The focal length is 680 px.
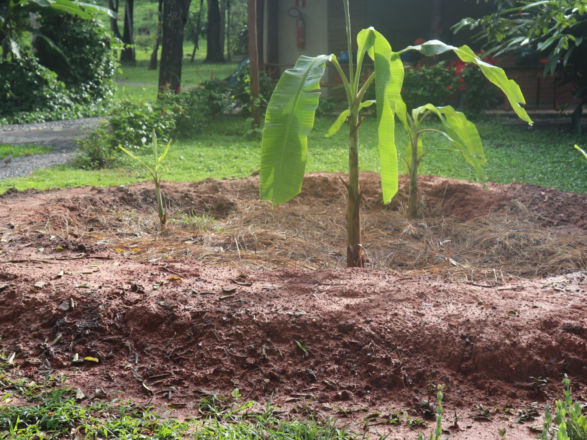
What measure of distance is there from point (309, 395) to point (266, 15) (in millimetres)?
12201

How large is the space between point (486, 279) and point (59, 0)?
11437mm

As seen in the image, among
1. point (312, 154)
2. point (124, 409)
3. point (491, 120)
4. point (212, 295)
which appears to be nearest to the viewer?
point (124, 409)

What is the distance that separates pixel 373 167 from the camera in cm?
784

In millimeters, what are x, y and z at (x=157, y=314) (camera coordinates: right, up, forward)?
(-619, -430, 3145)

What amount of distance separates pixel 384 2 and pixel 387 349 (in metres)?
13.7

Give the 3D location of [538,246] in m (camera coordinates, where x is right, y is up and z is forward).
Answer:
(1.63, -0.18, 4.44)

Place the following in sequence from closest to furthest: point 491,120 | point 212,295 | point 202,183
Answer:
point 212,295 < point 202,183 < point 491,120

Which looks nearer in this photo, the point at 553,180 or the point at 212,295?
the point at 212,295

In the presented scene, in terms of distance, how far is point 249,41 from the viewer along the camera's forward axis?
10.1 meters

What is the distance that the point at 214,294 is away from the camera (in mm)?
3306

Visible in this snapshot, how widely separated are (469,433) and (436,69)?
997cm

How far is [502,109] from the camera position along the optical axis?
12.3m

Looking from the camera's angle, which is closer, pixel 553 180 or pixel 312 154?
pixel 553 180

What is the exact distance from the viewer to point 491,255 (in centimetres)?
439

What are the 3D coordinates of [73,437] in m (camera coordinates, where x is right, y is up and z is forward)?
(-0.77, -0.77, 2.45)

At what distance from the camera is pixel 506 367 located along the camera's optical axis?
275 cm

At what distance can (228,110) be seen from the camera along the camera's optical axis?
12061 mm

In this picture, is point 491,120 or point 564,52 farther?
point 491,120

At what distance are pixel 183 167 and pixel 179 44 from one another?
18.5 ft

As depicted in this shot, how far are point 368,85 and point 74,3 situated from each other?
11143mm

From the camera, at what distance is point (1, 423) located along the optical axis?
2.51 metres

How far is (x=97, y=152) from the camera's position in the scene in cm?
844
